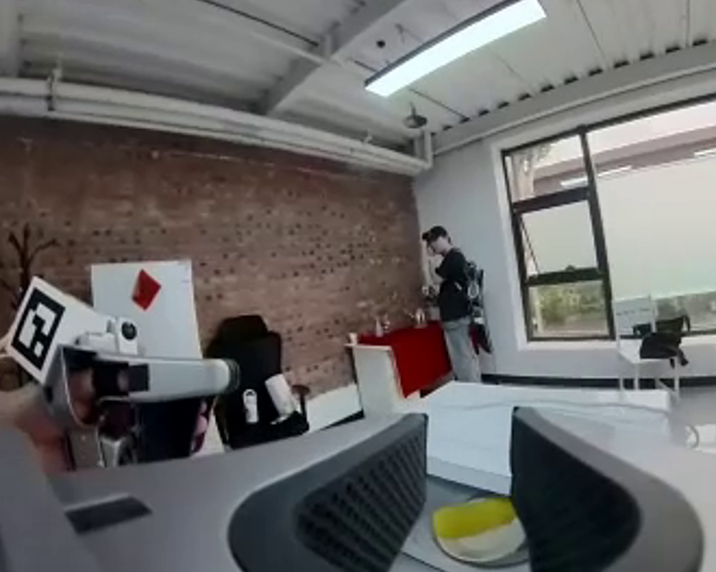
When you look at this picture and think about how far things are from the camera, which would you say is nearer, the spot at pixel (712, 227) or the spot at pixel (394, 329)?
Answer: the spot at pixel (712, 227)
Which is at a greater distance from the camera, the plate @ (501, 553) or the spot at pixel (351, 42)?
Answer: the spot at pixel (351, 42)
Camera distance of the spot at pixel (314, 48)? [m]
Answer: ~2.01 m
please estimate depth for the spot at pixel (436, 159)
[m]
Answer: ~3.65 m
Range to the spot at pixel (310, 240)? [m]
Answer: ~3.05 m
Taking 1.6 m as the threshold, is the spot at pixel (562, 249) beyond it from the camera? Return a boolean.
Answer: true
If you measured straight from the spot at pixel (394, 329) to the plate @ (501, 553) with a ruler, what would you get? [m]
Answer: ~3.22 m
